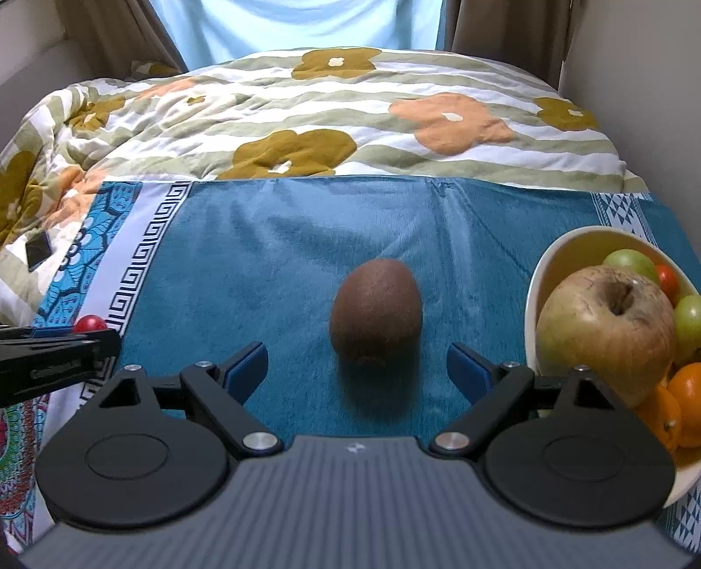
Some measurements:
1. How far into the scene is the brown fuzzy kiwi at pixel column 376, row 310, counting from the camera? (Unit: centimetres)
15.9
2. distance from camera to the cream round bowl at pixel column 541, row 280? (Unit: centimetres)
16.4
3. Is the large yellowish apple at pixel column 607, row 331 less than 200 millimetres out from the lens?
Yes.
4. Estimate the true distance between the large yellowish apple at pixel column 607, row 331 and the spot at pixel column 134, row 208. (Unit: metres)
0.360
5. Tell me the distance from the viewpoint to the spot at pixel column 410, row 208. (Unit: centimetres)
24.3
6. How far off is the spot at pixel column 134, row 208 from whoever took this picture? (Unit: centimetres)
26.0
